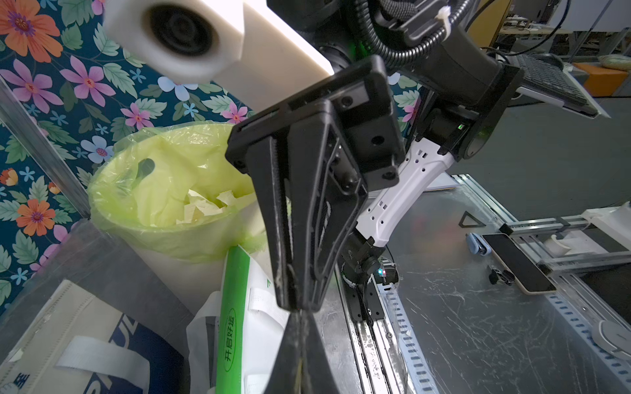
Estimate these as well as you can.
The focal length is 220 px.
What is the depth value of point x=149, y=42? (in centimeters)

8.3 cm

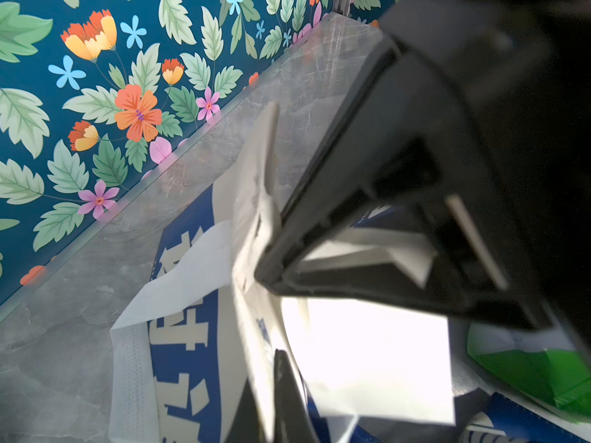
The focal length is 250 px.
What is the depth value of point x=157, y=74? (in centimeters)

36.0 cm

